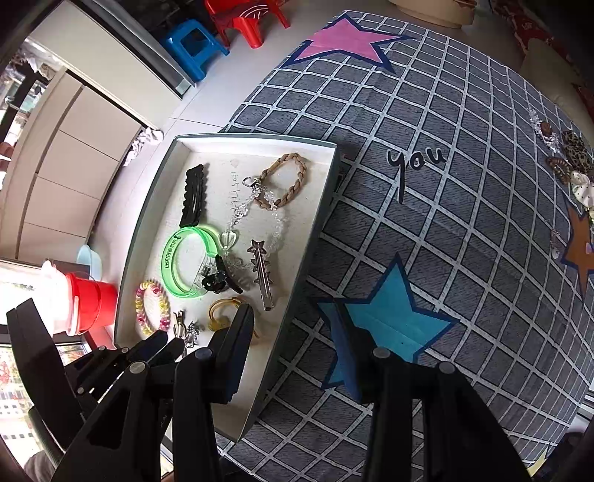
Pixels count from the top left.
| depth reading for the spot at pixel <473, 270> (centimetres) | 16.1 |
| the spot at pixel <232, 362> camera distance (centimetres) | 7.9 |
| the spot at pixel <248, 300> range from camera (centimetres) | 21.0 |
| closest between the spot at pixel <199, 321> and the spot at pixel <249, 93> | spot at pixel <199, 321> |
| closer: the spot at pixel <370, 358> or the spot at pixel <212, 264> | spot at pixel <370, 358> |
